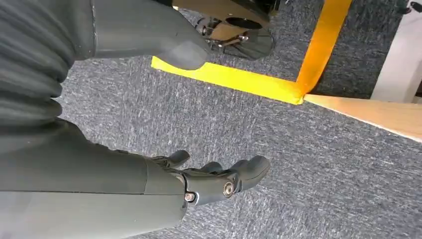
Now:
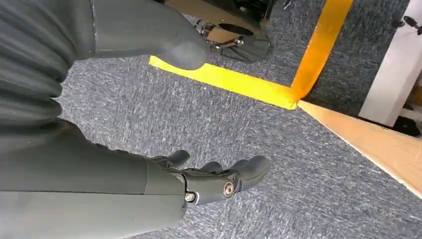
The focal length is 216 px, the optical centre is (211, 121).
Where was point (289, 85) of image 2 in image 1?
[295, 80]
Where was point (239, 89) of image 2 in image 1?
[243, 87]
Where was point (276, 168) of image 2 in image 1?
[286, 164]
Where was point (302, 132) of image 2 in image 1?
[310, 127]
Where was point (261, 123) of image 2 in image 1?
[267, 120]
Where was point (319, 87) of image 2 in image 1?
[325, 80]
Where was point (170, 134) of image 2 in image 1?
[176, 136]
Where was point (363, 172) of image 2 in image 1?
[375, 164]
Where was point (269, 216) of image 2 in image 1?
[281, 214]
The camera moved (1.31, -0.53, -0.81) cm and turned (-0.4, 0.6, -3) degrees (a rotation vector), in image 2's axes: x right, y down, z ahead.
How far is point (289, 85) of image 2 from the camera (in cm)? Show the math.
Same point in image 1: (295, 80)
Lens distortion: small
With the camera's turn undone = (295, 80) rotated by (0.4, -0.6, 3) degrees = (295, 83)
Shift in x = 295 - 289 = 6 px, too small to triangulate
Depth ≈ 68.7 cm
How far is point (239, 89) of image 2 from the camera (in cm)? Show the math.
Same point in image 1: (243, 87)
Lens distortion: small
With the camera's turn undone = (243, 87) rotated by (0.4, -0.6, 3) degrees = (242, 87)
Shift in x = 242 - 239 = 3 px, too small to triangulate
Depth ≈ 73.5 cm
